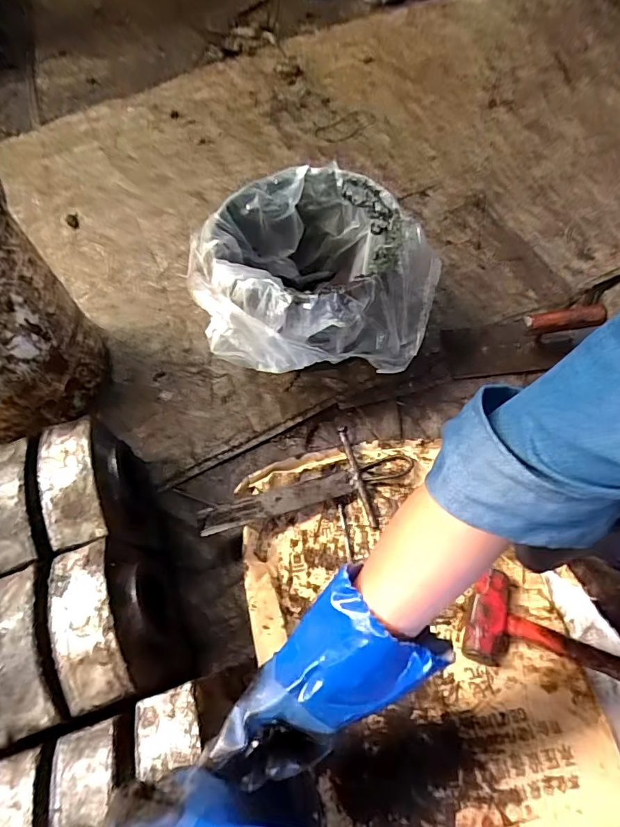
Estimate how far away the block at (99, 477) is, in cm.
60.7
